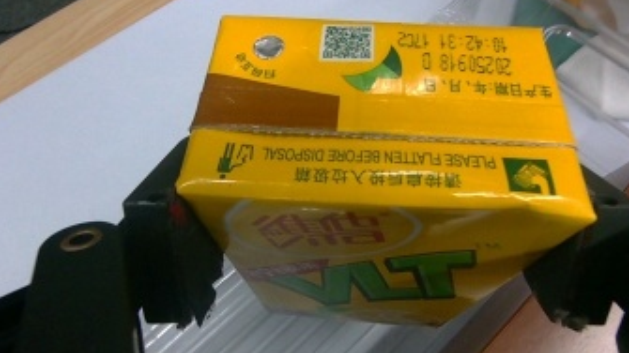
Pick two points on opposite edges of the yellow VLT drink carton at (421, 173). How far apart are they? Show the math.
Physical span ≈ 6.8 cm
Endpoints: (185, 164), (583, 180)
Apparent span = sqrt((583 - 185)^2 + (180 - 164)^2) = 398 px
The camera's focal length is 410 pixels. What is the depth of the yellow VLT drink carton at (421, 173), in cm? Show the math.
Depth = focal length * physical span / apparent span = 410 * 6.8 / 398 = 7.0 cm
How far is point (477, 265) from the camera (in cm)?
8.7
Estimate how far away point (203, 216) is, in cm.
7.7
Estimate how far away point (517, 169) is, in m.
0.068
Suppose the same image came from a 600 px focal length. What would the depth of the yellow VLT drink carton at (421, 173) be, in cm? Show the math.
Depth = focal length * physical span / apparent span = 600 * 6.8 / 398 = 10.3 cm
